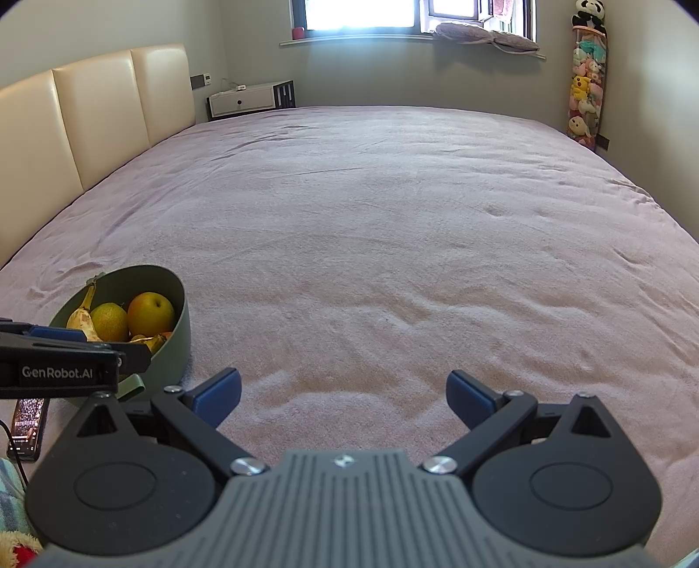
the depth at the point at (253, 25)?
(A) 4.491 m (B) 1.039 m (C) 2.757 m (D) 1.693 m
(D) 1.693 m
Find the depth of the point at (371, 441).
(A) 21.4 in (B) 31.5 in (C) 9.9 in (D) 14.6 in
(C) 9.9 in
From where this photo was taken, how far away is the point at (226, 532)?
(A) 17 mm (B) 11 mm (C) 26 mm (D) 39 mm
(D) 39 mm
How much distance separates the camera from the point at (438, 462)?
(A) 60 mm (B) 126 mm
(A) 60 mm
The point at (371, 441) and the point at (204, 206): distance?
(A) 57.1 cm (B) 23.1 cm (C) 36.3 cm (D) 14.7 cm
(A) 57.1 cm
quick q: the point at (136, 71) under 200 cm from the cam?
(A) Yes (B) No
(A) Yes
